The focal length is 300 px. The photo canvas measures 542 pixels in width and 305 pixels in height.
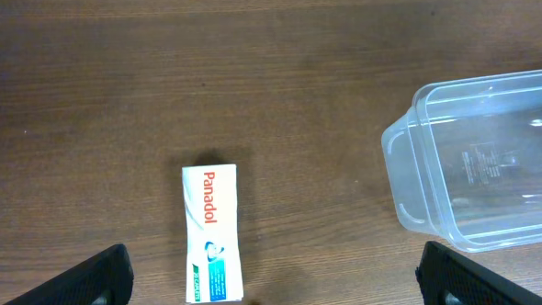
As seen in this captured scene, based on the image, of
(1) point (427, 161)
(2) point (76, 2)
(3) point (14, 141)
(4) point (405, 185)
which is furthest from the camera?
(2) point (76, 2)

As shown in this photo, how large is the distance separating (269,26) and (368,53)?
0.401 feet

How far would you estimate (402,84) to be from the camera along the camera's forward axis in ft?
1.134

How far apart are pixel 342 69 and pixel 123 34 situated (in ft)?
0.831

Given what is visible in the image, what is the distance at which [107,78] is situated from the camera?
32.9 centimetres

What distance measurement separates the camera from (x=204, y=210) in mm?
272

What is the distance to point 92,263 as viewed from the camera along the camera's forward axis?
0.079m

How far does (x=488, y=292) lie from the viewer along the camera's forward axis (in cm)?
6.4

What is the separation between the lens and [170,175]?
12.18 inches

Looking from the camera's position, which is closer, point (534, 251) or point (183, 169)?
point (183, 169)

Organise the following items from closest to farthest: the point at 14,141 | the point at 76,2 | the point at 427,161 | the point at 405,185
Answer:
the point at 427,161
the point at 405,185
the point at 14,141
the point at 76,2

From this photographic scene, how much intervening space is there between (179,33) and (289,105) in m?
0.152

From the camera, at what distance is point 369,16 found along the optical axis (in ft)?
1.193

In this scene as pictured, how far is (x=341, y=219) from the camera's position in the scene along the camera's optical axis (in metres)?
0.309

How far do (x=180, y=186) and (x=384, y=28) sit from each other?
303mm

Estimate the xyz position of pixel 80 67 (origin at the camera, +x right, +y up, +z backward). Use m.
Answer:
(-0.209, 0.093, -0.330)

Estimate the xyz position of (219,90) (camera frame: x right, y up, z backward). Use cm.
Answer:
(-5.7, 6.9, -33.2)

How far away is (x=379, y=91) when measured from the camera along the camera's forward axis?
342 mm

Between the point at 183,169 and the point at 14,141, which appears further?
the point at 14,141

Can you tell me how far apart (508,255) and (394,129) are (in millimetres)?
186

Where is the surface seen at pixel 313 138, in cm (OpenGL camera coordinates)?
(4.7, 1.5, -32.6)

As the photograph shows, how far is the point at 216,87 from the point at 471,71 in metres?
0.307

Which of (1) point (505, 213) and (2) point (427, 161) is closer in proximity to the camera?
(2) point (427, 161)
